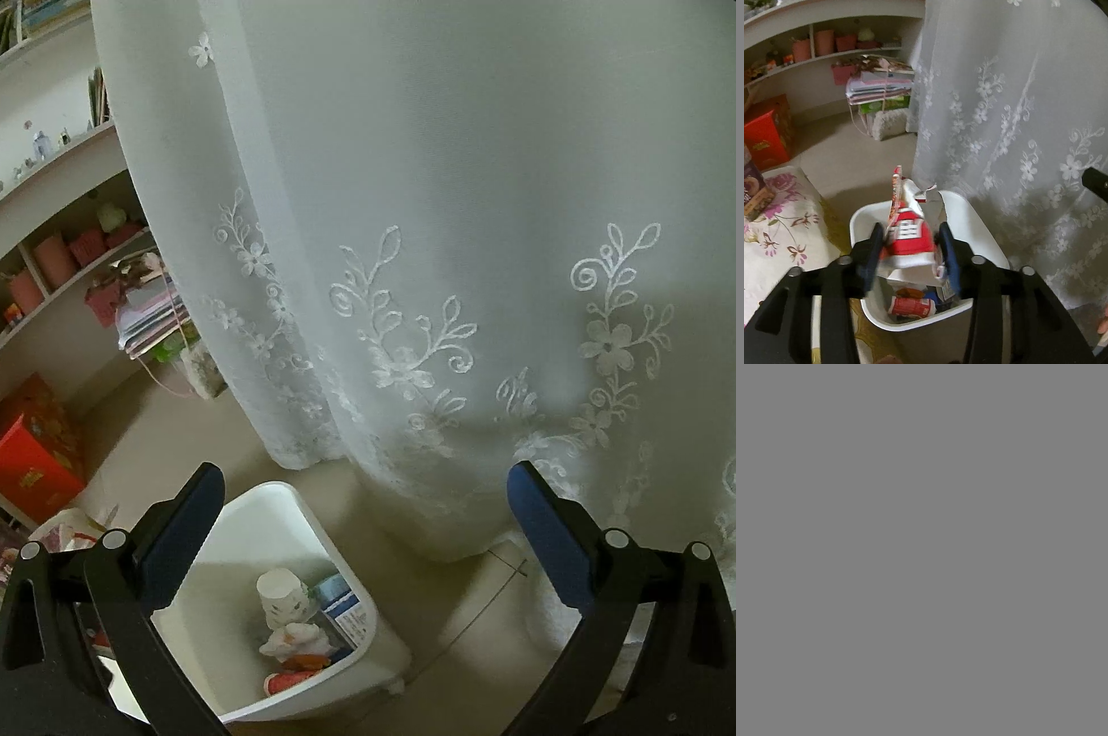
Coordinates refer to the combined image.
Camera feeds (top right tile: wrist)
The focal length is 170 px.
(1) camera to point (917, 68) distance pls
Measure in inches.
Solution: That's 25.2 in.
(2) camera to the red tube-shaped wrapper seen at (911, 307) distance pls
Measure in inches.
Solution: That's 11.7 in.
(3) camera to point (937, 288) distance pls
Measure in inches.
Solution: That's 14.6 in.
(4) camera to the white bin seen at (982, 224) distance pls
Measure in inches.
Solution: That's 11.5 in.
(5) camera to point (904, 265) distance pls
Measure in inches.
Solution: That's 3.6 in.
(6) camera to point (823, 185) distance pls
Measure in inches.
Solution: That's 24.8 in.
